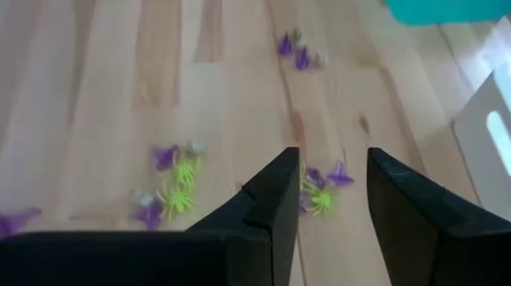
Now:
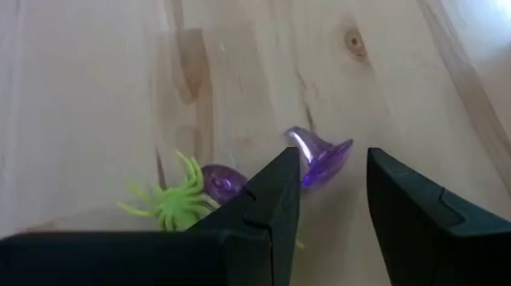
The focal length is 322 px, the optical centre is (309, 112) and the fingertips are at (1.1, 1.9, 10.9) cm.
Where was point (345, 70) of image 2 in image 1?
[359, 136]
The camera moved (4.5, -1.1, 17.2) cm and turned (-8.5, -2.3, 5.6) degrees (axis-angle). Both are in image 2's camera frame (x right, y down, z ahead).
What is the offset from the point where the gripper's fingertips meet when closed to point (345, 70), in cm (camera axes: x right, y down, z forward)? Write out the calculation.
In image 1: (359, 136)
Lens distortion: small
With the camera's turn undone = (359, 136) rotated by (8.5, 2.3, -5.6) degrees = (372, 83)
Parallax in x = 372 - 345 = 27 px
Pixels from centre = 372 - 309 = 63 px
Depth = (focal length * move right - pixels from centre * move ahead) / parallax = (322 * 4.5 - 63 * 17.2) / 27 = (1449 - 1083.6) / 27 = 365.4 / 27 = 13.5 cm
Right of the camera = (x - centre x) * depth / focal length = (345 - 309) * 13.5 / 322 = 1.5 cm
Down from the camera = (y - centre y) * depth / focal length = (70 - 112) * 13.5 / 322 = -1.8 cm
From the fingertips = (right, down, depth) - fingertips = (1.5, -1.8, 13.5) - (1.1, 1.9, 10.9) = (0.4, -3.7, 2.6) cm
Between the fingers? no
